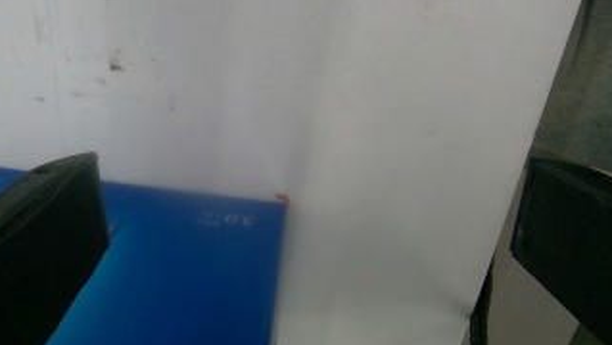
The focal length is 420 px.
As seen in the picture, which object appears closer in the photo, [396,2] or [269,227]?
[396,2]

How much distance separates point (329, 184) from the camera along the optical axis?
278 mm

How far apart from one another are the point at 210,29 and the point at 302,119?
7.7 cm

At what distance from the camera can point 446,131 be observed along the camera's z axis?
26.3 cm

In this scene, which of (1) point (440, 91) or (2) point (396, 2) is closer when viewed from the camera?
(2) point (396, 2)

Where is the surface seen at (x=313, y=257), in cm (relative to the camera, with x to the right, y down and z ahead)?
(0.5, 6.1, 30.3)

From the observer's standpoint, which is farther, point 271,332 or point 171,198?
point 171,198

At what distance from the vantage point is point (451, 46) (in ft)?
0.793

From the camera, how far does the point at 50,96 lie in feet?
0.828

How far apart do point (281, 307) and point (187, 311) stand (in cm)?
15.0

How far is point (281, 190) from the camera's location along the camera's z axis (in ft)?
0.919

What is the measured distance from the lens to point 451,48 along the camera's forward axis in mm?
242

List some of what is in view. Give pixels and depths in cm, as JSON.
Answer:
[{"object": "blue box", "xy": [177, 305], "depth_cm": 18.4}]

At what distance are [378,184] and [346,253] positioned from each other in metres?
0.058

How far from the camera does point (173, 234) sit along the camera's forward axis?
23.1 cm

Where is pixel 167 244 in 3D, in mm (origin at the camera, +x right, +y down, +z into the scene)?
(-75, 39, 222)

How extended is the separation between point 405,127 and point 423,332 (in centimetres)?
16.7

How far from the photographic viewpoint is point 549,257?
0.091 m
